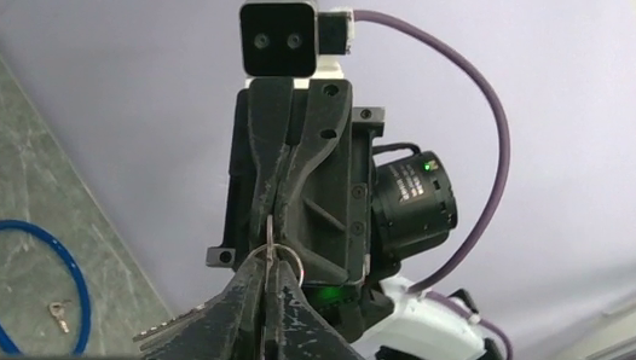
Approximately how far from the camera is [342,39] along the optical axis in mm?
294

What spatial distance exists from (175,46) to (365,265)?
716 mm

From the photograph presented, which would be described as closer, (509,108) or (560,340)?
(509,108)

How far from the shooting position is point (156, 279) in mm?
924

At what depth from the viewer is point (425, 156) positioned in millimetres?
345

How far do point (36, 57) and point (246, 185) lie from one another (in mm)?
813

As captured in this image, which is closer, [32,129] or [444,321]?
[444,321]

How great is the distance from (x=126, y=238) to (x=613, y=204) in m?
0.828

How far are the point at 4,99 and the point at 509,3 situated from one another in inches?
31.06

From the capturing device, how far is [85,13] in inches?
34.25

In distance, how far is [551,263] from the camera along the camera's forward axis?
0.889 m

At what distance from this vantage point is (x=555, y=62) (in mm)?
824

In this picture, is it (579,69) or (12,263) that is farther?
(579,69)

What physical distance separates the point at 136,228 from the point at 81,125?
0.207 meters

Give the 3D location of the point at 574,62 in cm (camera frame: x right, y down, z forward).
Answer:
(39.0, -17.9, 82.3)

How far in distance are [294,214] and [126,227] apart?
0.804 metres

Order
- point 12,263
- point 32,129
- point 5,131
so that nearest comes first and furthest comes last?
point 12,263 → point 5,131 → point 32,129

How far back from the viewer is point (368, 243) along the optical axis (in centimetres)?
25.3

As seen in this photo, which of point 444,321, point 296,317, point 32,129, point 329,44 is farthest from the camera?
point 32,129

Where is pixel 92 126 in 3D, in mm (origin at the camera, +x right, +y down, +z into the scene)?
(-398, -94, 903)

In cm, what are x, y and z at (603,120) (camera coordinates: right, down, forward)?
(44.4, -9.2, 83.9)

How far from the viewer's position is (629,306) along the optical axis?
898 millimetres

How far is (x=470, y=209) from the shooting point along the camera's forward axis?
0.872 m
